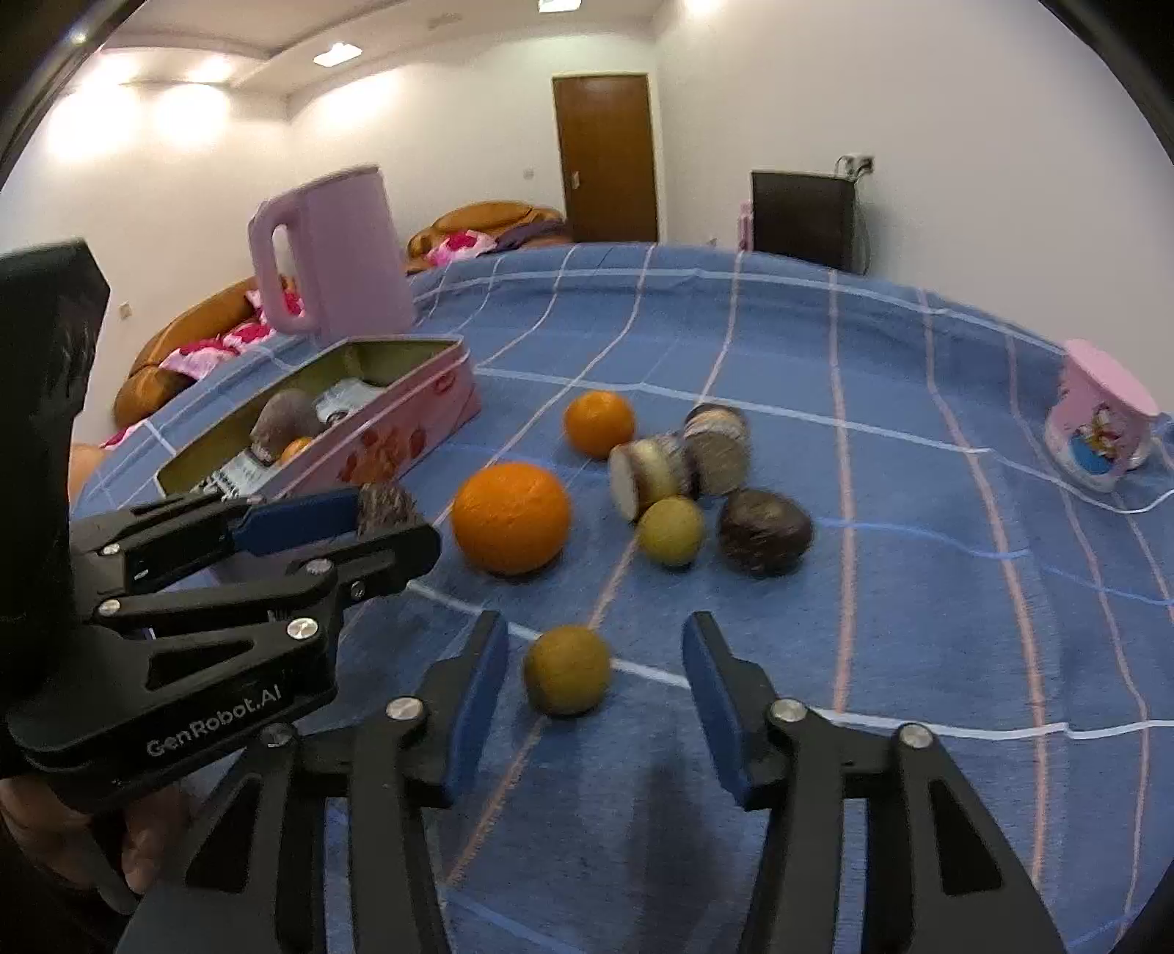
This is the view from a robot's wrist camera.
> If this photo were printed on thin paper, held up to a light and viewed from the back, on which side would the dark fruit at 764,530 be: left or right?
left
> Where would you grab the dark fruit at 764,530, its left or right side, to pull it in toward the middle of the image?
left
